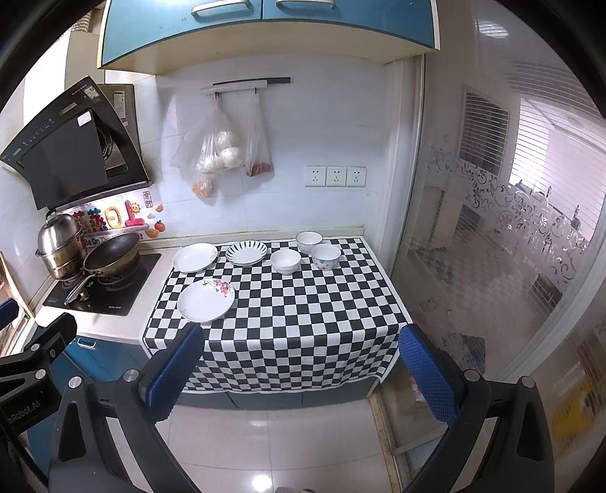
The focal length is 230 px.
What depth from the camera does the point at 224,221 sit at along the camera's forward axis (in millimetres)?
1002

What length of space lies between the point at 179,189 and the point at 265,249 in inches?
18.49

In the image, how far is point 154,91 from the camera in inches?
24.02

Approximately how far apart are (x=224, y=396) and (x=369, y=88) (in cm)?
144.3

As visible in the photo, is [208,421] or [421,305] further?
[208,421]

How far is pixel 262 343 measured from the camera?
622 millimetres

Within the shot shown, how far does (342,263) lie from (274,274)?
275mm

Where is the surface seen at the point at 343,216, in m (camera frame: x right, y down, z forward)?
(0.187, -0.184, 1.060)

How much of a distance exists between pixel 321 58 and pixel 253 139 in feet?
1.371

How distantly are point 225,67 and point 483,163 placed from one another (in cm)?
89.2

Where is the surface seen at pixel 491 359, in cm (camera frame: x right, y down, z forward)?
(48.0, 26.2, 40.6)

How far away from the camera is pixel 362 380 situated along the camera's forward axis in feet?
2.938

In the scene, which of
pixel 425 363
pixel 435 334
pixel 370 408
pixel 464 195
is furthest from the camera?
pixel 370 408

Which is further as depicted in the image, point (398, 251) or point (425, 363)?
point (398, 251)

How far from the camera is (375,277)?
854mm

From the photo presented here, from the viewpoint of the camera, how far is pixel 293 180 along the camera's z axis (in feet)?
3.052

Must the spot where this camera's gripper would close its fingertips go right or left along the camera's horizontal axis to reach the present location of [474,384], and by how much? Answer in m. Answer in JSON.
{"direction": "right", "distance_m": 0.061}

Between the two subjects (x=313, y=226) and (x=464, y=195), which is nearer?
(x=464, y=195)

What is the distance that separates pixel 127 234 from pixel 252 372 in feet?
2.691

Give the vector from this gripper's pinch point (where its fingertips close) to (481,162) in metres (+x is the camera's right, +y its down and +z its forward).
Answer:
(0.445, -0.273, 0.293)

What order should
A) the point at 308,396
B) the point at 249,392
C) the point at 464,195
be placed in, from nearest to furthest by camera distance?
the point at 464,195, the point at 249,392, the point at 308,396

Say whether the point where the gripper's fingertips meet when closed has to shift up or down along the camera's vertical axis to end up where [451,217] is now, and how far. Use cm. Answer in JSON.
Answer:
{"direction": "up", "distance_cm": 15.4}

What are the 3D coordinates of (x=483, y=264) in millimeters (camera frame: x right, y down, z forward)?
(461, 19, 466)

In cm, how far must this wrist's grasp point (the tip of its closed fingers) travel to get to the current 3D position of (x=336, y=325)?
57.4

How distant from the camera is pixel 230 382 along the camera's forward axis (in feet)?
2.387

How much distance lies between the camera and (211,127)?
69.6 centimetres

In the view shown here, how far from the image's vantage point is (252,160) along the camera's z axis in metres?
0.805
